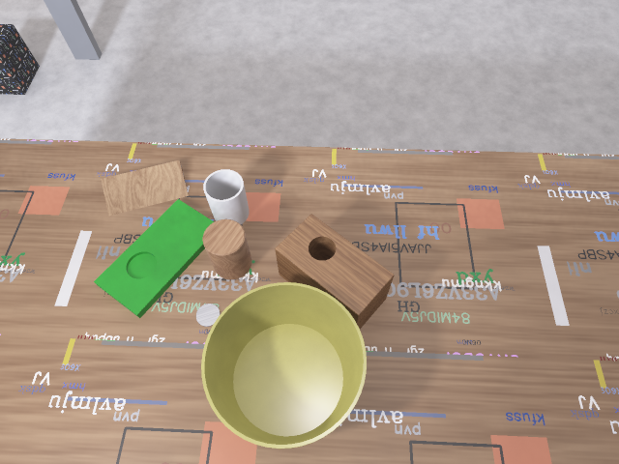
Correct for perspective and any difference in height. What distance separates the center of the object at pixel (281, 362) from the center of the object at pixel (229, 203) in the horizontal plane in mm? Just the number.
213
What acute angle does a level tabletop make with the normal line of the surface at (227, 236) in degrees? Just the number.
90
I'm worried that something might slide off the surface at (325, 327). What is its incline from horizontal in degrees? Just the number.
75
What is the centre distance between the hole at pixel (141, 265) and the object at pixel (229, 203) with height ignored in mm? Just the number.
121
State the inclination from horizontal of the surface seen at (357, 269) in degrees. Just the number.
0
